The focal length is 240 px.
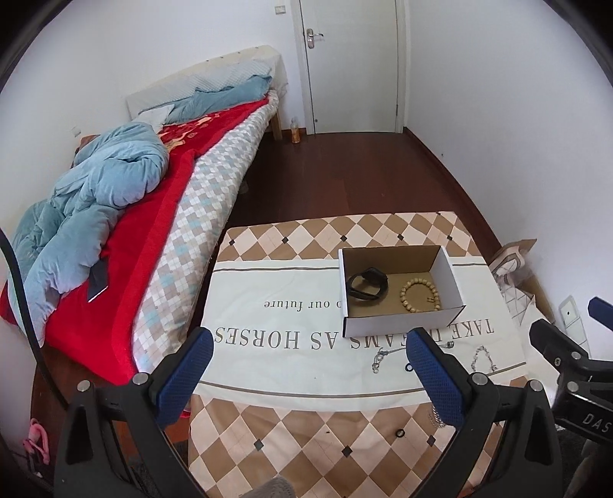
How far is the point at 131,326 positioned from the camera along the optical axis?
33.8 centimetres

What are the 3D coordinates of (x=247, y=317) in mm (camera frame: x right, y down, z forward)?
(-103, 99, 384)

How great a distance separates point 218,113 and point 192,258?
1317 millimetres

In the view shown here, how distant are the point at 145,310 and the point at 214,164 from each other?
57.4cm

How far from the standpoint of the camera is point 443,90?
1.083m

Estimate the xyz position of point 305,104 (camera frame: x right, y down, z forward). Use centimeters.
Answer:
(-2.9, -140.2, 179.2)

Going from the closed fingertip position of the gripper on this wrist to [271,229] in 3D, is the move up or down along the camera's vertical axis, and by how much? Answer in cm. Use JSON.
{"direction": "up", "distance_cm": 10.1}

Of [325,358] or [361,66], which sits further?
[361,66]

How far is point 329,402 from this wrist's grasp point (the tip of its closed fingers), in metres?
0.227

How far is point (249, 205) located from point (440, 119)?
1459mm

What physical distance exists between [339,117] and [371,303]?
2.070m

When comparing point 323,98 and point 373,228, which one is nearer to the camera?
point 373,228

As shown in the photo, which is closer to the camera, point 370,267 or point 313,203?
point 370,267

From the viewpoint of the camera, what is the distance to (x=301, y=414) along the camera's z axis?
275 millimetres

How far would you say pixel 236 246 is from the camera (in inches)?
19.55

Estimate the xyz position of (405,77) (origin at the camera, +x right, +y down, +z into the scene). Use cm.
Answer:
(87.0, -164.1, 150.5)

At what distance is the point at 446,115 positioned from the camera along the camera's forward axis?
3.819ft

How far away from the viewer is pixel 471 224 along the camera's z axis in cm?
109.7

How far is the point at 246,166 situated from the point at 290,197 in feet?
1.709

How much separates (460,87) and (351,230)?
131.5 cm

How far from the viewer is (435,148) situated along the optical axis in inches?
57.31

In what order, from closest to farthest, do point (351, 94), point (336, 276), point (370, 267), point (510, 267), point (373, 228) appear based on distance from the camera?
point (370, 267)
point (336, 276)
point (373, 228)
point (510, 267)
point (351, 94)

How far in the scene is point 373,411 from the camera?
26.7cm

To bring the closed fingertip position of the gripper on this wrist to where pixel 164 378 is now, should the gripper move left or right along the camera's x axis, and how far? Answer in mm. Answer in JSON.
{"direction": "left", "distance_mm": 52}

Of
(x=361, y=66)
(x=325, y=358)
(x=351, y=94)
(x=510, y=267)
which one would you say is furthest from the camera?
(x=351, y=94)

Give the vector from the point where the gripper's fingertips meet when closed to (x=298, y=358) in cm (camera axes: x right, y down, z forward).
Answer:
(-1.5, 11.4, 20.1)

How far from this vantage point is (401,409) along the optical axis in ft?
0.860
